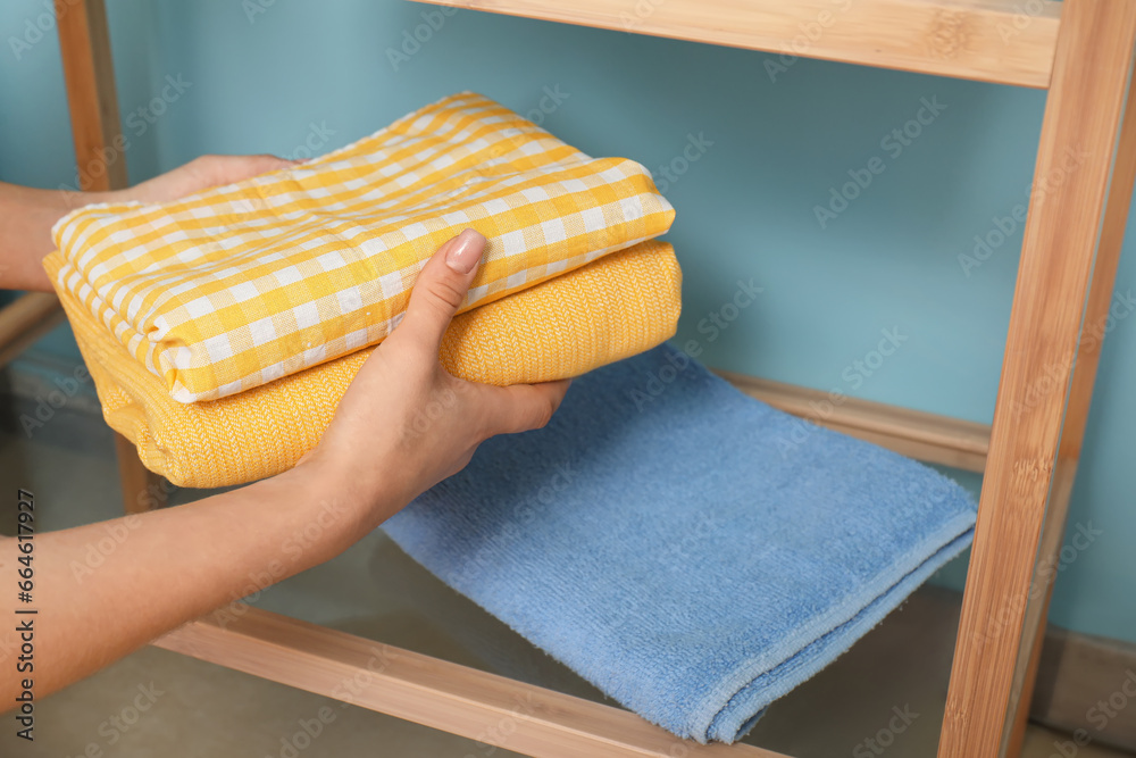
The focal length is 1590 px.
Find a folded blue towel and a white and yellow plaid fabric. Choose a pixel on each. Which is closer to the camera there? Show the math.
Folded blue towel: pixel (685, 541), depth ≈ 82.2 cm
White and yellow plaid fabric: pixel (344, 242), depth ≈ 68.1 cm
Comparison: 68.1 < 82.2
Closer to the camera: white and yellow plaid fabric
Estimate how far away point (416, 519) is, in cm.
84.6
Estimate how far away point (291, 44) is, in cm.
100.8
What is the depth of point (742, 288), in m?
0.980
